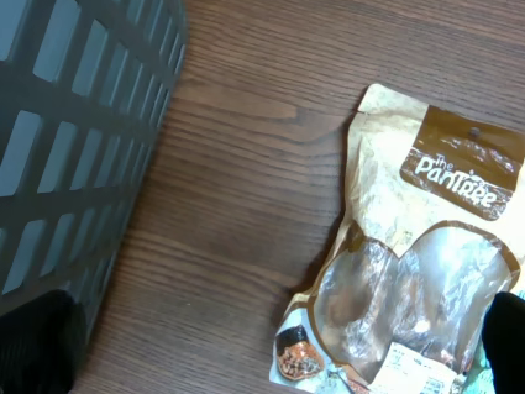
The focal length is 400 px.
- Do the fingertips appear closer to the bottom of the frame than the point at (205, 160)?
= yes
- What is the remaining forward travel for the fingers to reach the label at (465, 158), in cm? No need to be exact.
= 17
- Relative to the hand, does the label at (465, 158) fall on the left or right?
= right
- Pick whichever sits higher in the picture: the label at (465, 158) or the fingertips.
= the label at (465, 158)
